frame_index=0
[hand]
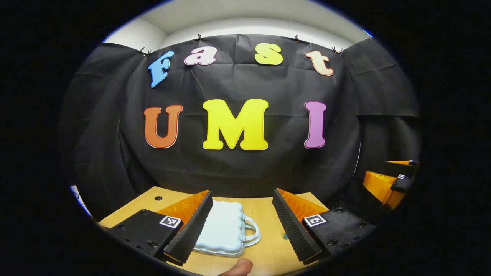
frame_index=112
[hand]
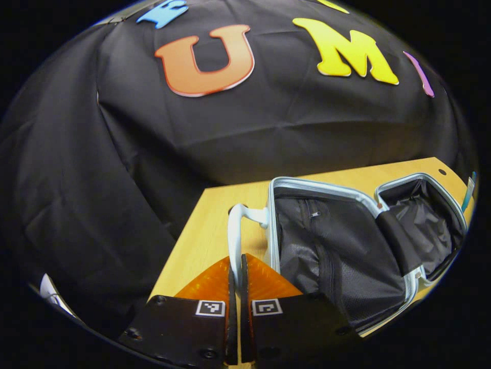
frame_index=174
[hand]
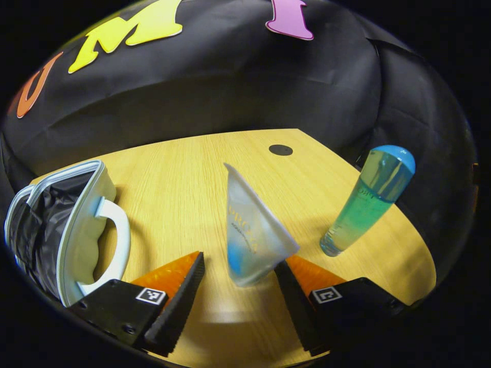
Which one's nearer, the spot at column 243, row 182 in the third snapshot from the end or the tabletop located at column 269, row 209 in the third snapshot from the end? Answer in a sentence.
The tabletop located at column 269, row 209 in the third snapshot from the end is nearer.

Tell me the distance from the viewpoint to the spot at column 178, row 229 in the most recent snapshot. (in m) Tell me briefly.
Approximately 0.178 m.

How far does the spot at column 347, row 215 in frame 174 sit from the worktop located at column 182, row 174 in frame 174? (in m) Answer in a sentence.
They're about 0.252 m apart.

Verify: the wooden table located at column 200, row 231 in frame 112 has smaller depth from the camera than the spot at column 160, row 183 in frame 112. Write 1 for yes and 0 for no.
1

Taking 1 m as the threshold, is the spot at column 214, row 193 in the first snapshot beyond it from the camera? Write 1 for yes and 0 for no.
0

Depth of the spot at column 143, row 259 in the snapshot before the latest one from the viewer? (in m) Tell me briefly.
Close to 0.449 m.

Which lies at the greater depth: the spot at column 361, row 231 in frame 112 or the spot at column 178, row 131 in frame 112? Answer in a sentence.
The spot at column 178, row 131 in frame 112 is further away.

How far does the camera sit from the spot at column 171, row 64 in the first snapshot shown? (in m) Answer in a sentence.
I'd say 0.577 m.

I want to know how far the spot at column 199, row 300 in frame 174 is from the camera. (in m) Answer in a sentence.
I'd estimate 0.113 m.

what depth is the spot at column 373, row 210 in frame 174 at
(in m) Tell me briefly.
Around 0.097 m.

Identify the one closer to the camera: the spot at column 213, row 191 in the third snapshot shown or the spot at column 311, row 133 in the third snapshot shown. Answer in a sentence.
It's the spot at column 213, row 191 in the third snapshot shown.

